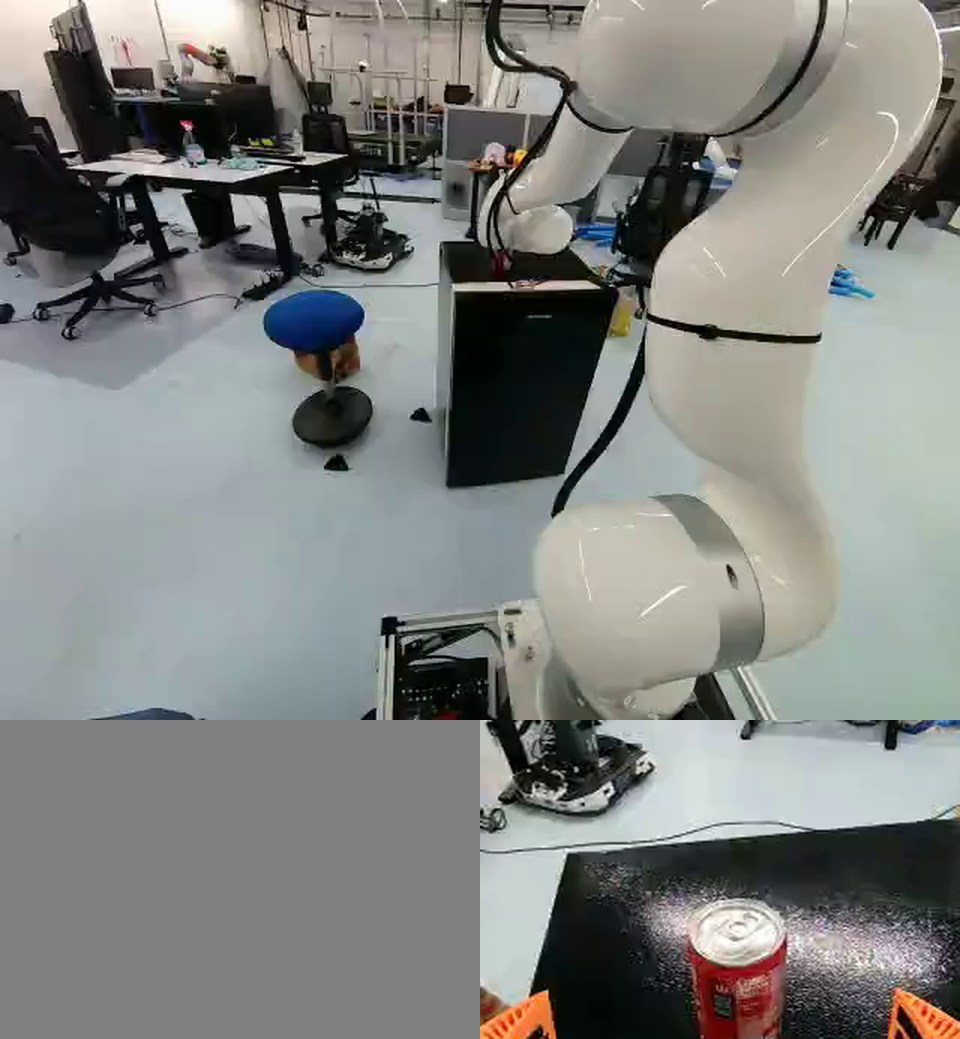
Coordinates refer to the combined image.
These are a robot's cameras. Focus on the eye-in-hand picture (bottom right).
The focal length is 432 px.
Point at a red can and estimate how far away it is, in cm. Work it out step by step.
Location: (741, 991)
Endpoints: (692, 981), (784, 981)
Size in pixels = 784 - 692 = 92 px
Actual size ≈ 5.4 cm
Distance = focal length · actual size / size in pixels = 432 · 5.4 / 92 = 25.4 cm
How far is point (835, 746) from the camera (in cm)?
256.8
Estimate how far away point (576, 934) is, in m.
0.391
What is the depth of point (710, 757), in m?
2.537
